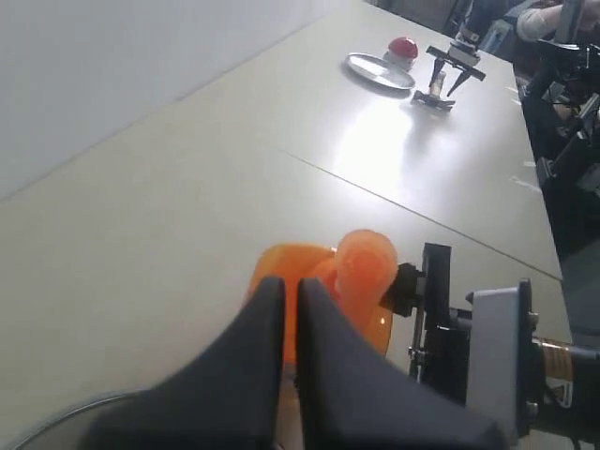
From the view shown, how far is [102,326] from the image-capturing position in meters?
0.44

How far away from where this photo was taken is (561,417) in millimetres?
272

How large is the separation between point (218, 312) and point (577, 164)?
0.74 m

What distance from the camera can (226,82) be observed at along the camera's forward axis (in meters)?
0.90

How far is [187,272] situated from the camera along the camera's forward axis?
0.52 meters

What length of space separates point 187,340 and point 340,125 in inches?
21.82

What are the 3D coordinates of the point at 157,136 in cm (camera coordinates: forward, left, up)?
(70.5, 21.4, 10.2)

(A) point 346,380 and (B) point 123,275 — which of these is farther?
(B) point 123,275

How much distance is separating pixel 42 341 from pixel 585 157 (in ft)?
2.97

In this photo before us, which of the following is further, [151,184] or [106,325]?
[151,184]

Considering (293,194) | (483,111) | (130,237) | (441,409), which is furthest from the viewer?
(483,111)

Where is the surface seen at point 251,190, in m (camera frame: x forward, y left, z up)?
(0.663, 0.066, 0.019)

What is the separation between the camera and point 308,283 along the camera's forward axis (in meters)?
0.11

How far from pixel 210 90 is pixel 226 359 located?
0.84m

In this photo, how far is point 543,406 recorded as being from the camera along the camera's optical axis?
273 mm

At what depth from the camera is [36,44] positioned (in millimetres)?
433

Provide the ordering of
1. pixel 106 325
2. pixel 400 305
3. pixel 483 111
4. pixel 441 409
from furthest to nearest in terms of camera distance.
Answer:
pixel 483 111, pixel 106 325, pixel 400 305, pixel 441 409

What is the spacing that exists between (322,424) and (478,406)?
223mm

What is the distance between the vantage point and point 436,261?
1.077 feet

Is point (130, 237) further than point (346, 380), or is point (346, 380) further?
point (130, 237)

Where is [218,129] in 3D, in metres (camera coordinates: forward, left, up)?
(0.766, 0.131, 0.123)

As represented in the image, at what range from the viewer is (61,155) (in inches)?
21.47

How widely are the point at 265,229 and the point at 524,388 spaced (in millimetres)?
407
